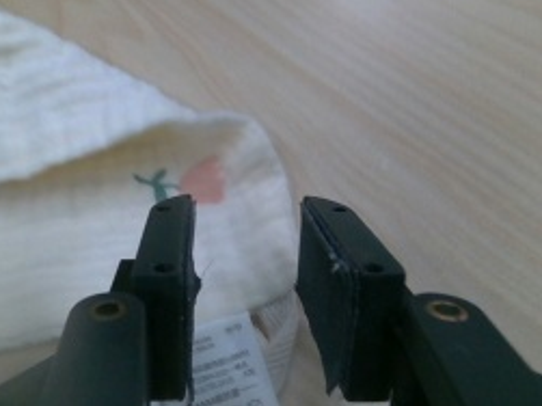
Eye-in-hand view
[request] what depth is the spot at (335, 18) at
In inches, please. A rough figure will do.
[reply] 7 inches
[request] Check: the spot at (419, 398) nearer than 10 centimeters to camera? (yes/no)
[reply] yes
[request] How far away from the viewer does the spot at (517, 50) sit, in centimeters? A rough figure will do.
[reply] 17 centimeters
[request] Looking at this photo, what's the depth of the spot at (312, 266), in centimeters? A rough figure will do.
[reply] 9 centimeters
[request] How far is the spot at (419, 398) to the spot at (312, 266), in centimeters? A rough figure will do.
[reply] 3 centimeters
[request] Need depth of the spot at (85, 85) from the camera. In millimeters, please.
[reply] 137 millimeters
